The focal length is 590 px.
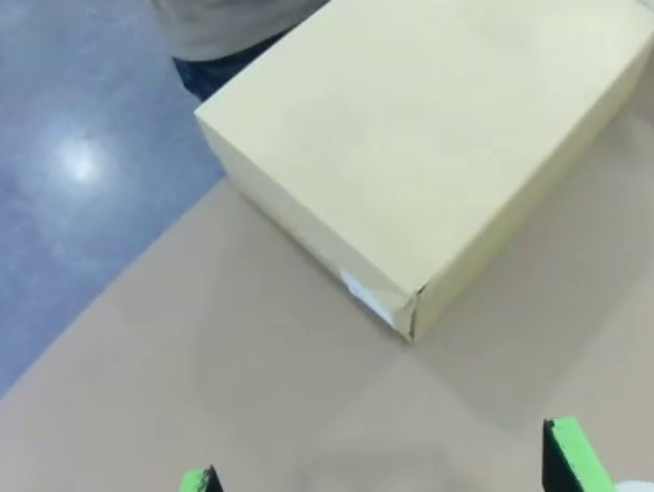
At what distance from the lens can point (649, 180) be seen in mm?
501

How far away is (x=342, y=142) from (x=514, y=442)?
0.262 m

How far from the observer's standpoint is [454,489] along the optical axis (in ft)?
1.360

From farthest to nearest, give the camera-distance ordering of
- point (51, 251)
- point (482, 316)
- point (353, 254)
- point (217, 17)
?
point (51, 251) > point (217, 17) > point (482, 316) > point (353, 254)

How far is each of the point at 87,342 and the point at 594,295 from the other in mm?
446

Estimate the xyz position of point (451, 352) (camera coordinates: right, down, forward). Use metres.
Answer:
(0.100, 0.085, 0.457)

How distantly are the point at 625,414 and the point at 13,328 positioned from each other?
1.481 m

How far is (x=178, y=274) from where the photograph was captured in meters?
0.508

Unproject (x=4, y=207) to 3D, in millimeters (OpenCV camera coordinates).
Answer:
(-967, -129, 1584)

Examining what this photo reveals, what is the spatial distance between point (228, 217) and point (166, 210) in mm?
1051

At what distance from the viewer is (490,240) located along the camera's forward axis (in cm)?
41.6

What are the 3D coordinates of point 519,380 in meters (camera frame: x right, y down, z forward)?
(0.154, 0.106, 0.442)

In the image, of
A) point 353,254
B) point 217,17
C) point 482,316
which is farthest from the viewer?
point 217,17

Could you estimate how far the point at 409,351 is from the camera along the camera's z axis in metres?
0.462

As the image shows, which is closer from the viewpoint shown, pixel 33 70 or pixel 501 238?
pixel 501 238

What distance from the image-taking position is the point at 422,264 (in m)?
0.362

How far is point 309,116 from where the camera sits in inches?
16.29

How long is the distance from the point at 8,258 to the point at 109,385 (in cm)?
126.7

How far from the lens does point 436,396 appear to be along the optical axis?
445mm

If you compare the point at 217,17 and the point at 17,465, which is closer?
the point at 17,465

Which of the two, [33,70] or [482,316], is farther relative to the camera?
[33,70]

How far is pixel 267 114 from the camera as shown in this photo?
417 mm

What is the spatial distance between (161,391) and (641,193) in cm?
46.7
